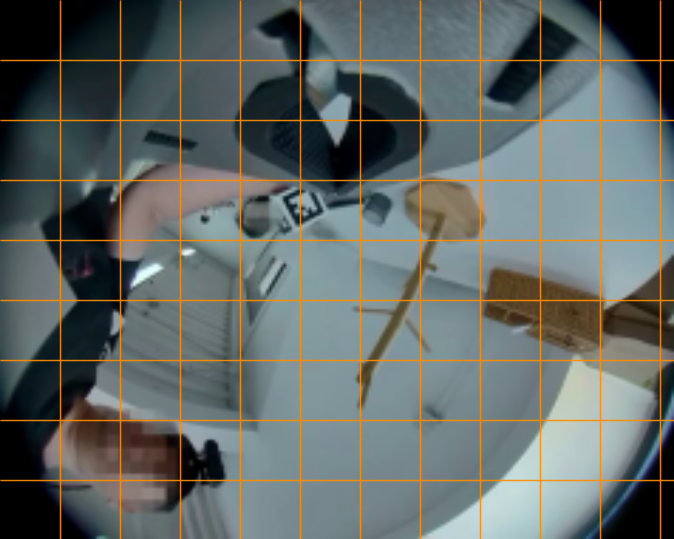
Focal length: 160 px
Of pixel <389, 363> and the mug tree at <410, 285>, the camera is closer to the mug tree at <410, 285>.
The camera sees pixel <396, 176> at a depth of 0.08 m.
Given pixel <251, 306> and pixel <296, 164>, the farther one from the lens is pixel <251, 306>.
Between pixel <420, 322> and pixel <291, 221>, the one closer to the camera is pixel <291, 221>.
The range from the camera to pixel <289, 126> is 0.06 m.
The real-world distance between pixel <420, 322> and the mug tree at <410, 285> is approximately 0.51 m.
